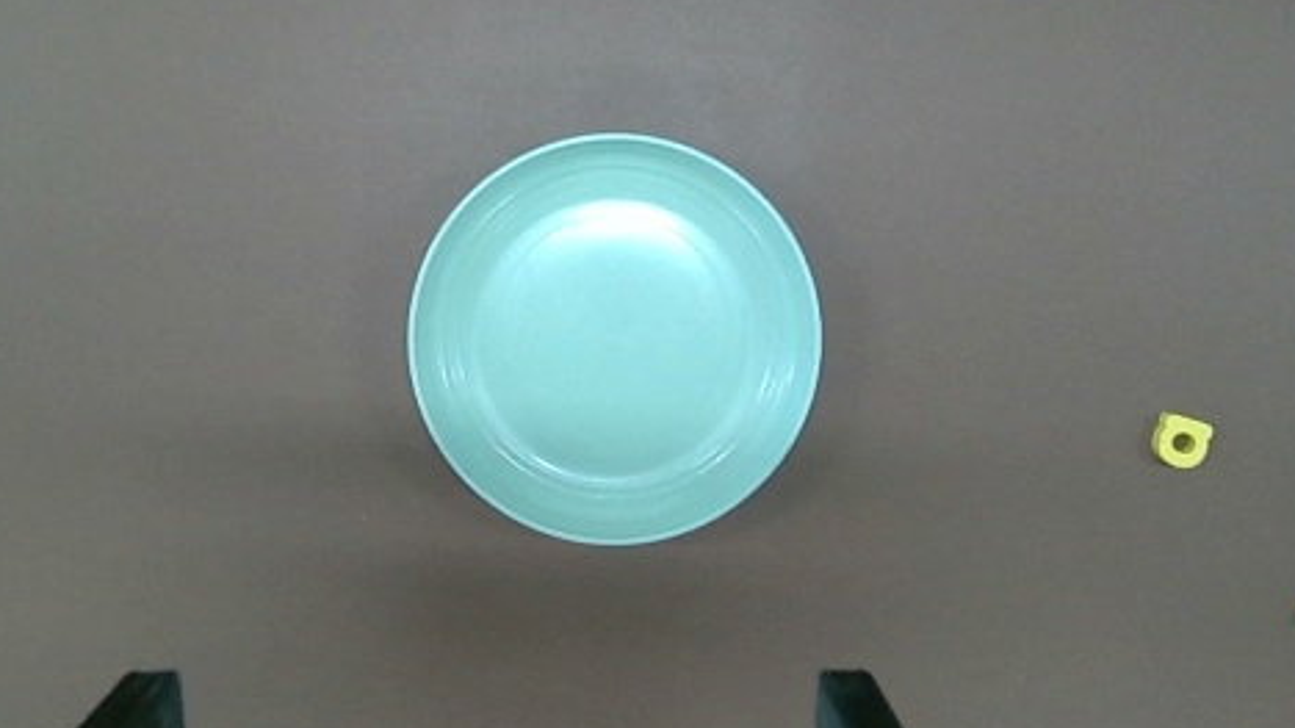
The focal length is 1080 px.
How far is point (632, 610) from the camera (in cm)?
54.6
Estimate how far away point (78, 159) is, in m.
0.545
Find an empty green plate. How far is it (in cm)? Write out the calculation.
Pixel: (615, 341)
Opposite edges: (408, 340), (823, 340)
Span in pixels = 823 - 408 = 415 px
True span ≈ 19.9 cm
Depth = focal length · true span / span in pixels = 1080 · 19.9 / 415 = 51.8 cm
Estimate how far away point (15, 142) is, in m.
0.546
